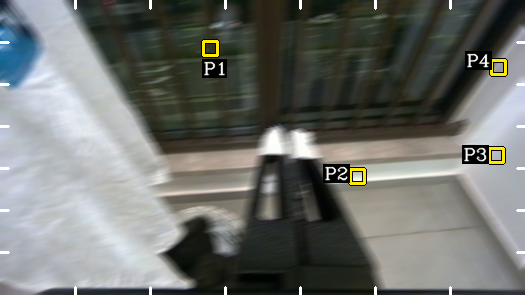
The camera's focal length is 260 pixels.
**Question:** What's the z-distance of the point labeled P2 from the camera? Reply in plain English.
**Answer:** The distance between the lens and the point labeled P2 is 1.237 metres.

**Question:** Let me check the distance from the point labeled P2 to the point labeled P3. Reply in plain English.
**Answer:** A string stretched from the point labeled P2 to the point labeled P3 would measure 0.544 metres.

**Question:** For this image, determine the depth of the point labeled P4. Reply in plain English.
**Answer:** The camera is separated from the point labeled P4 by 0.930 metres.

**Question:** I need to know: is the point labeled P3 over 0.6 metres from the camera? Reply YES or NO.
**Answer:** YES.

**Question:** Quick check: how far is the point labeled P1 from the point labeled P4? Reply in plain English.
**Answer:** Between the point labeled P1 and the point labeled P4, the distance is 1.020 metres.

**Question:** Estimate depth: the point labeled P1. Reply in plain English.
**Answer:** The z-distance from the camera to the point labeled P1 is 0.900 metres.

